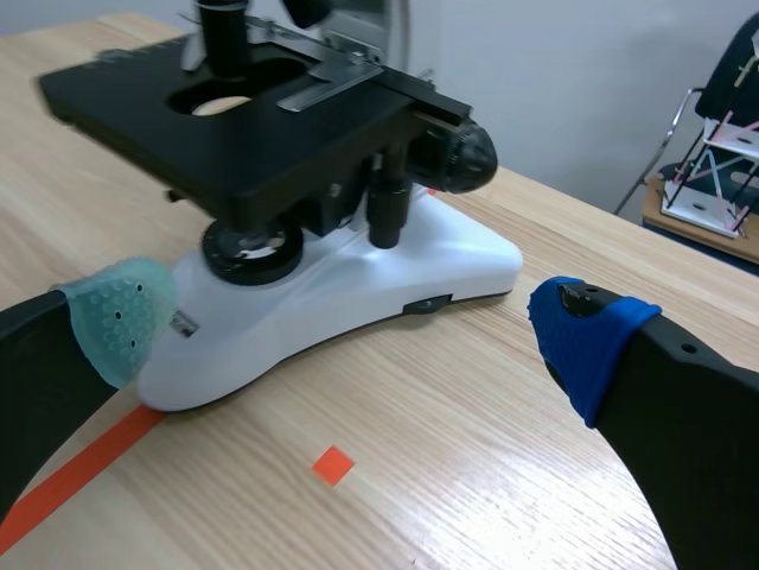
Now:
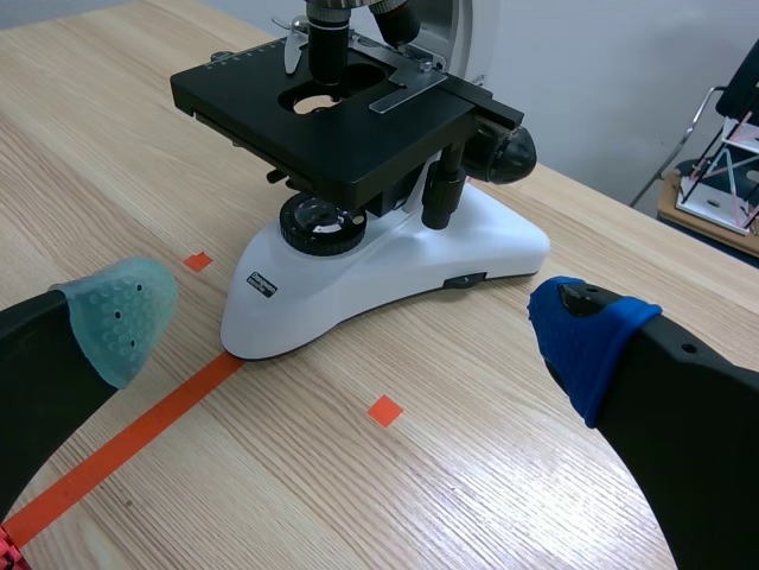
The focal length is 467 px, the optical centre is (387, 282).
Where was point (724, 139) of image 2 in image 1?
[705, 140]
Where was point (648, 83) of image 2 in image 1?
[625, 88]
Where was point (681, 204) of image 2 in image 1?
[666, 209]
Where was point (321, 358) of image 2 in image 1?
[260, 403]
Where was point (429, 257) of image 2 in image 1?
[382, 280]
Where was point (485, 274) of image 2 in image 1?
[451, 296]
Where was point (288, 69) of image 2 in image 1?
[186, 65]
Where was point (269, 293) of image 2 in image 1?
[189, 333]
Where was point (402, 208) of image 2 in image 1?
[349, 226]
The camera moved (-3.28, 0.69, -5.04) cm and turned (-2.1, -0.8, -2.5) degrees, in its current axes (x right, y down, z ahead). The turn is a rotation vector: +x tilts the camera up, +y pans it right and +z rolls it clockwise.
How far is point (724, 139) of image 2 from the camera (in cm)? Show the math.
In image 1: (705, 140)
Lens distortion: small
Corrected for the turn = (705, 140) rotated by (2.1, 0.8, 2.5) degrees = (725, 134)
Parallax in y = 134 - 139 = -5 px, too small to triangulate
Depth ≈ 92.6 cm
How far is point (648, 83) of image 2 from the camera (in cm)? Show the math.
In image 1: (625, 88)
Lens distortion: small
Corrected for the turn = (625, 88) rotated by (2.1, 0.8, 2.5) degrees = (646, 77)
Parallax in y = 77 - 83 = -6 px, too small to triangulate
Depth ≈ 119.8 cm
